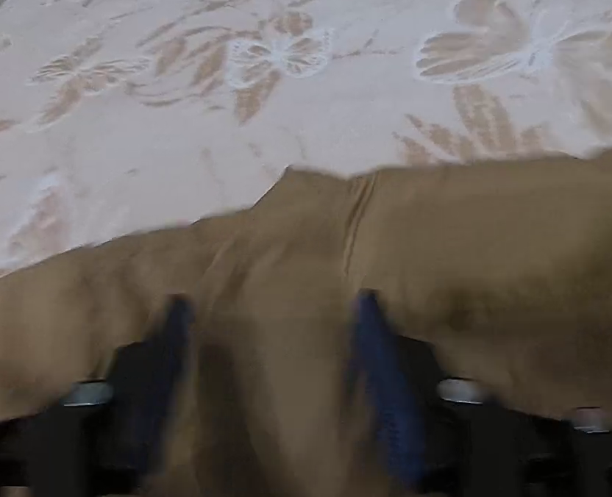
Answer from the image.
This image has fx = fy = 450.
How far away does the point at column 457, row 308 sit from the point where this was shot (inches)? Looks like 5.4 in.
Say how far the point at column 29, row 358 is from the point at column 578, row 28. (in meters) About 0.318 m.
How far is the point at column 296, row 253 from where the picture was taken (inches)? Estimated at 6.4 in.
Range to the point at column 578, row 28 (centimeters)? Around 21.6 cm.
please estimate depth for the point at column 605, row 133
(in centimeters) About 16.9 cm.
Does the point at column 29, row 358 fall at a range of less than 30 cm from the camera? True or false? True.
